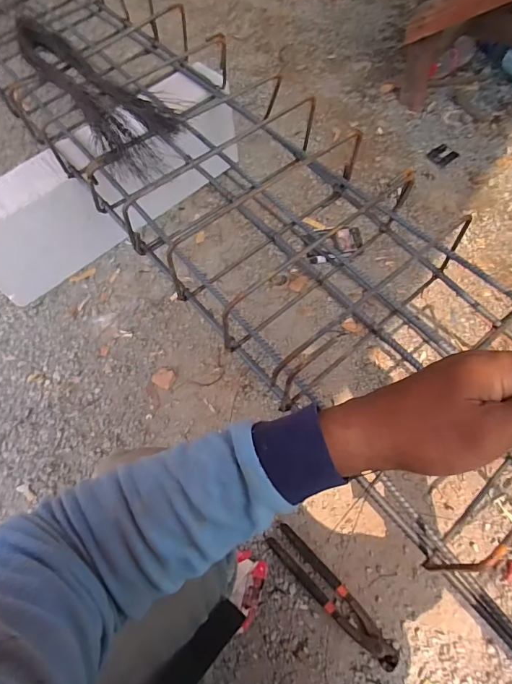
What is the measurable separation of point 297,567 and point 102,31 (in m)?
1.195

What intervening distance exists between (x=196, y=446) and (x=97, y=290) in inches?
27.25

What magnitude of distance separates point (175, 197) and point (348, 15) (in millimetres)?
877

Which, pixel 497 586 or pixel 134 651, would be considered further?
pixel 497 586

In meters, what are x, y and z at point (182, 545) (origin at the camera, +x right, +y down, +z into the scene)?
(-0.044, 0.122, 0.250)

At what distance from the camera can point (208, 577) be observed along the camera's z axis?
1.119 ft

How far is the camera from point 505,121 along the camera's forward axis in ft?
3.302

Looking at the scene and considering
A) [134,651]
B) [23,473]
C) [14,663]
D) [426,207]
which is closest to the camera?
[14,663]

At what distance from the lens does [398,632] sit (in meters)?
0.583

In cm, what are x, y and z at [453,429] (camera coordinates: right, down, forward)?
(10.4, 4.7, 22.0)

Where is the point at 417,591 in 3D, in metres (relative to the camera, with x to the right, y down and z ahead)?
(0.233, 0.360, 0.601)

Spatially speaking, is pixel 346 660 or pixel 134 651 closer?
pixel 134 651

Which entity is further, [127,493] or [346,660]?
[346,660]

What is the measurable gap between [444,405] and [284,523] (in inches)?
19.66

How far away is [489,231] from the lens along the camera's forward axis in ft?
2.836

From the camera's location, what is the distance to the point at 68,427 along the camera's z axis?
2.451ft

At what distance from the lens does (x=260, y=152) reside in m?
1.021

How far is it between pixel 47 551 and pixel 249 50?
4.585 feet

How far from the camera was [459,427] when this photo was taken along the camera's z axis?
0.219 metres

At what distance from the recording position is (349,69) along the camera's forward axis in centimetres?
115.1

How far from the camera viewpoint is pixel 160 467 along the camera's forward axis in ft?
0.851

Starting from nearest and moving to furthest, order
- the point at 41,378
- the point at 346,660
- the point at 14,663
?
the point at 14,663 → the point at 346,660 → the point at 41,378

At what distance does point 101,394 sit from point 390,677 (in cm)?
62.1
